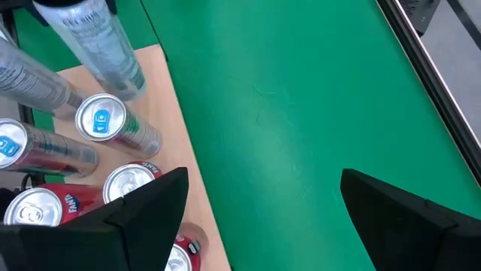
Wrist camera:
What would it take, sideways and vertically, for the arm to point at the silver blue-tab can at pixel (87,26), in centimetres? Reply in plain English.
About 15.4 cm to the left and 7.2 cm up.
How far does the hand need to go straight ahead to be even with the silver blue-tab can at pixel (87,26), in centimetres? Reply in plain English.
15.0 cm or so.
What lateral offset do the fingertips have to make up to be aligned with the red cola can at pixel (139,172), in centimetres? Reply in plain English.
For the red cola can at pixel (139,172): 11.8 cm to the left.
In the approach direction, what's the distance between the fingertips and the red cola can at pixel (139,172), in centimetres? Reply in plain English.
12.9 cm forward.
